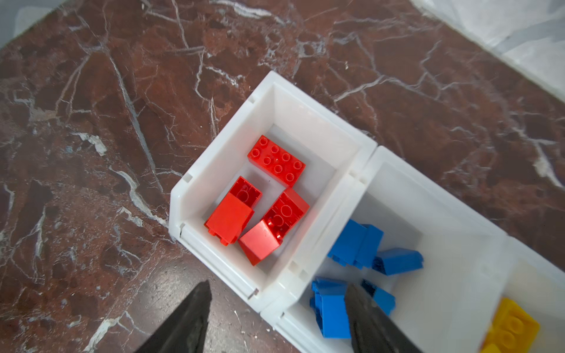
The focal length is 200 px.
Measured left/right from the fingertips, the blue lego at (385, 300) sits 0.107 m right.
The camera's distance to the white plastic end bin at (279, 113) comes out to 0.227 m.
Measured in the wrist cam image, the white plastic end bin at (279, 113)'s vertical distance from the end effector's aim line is 0.046 m up.
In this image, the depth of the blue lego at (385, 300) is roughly 0.191 m.
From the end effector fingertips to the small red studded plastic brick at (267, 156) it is 0.161 m.
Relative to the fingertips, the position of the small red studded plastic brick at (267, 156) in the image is higher.
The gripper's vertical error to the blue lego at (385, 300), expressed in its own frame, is 0.097 m down.
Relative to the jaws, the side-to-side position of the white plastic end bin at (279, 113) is 0.007 m right.
